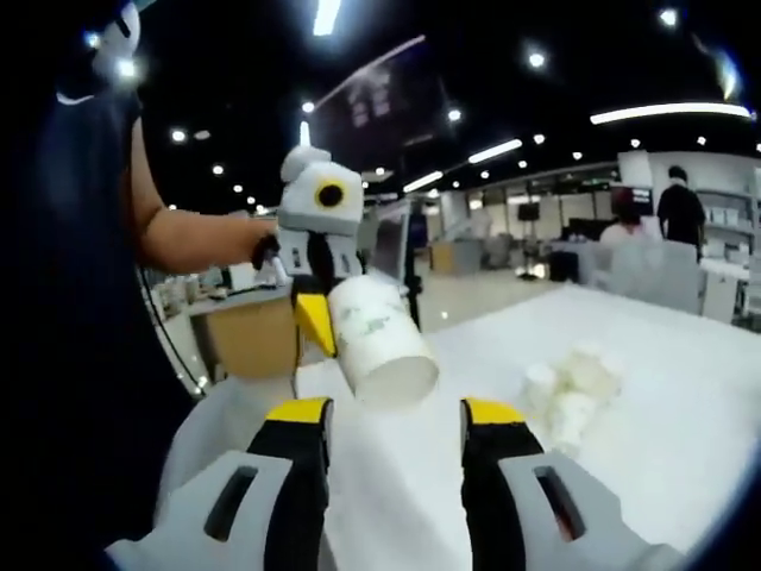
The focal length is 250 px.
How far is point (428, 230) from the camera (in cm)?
612.3
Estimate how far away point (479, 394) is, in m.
0.430
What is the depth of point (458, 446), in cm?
31.2
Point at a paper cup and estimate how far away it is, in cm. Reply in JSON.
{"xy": [389, 368], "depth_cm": 12.8}
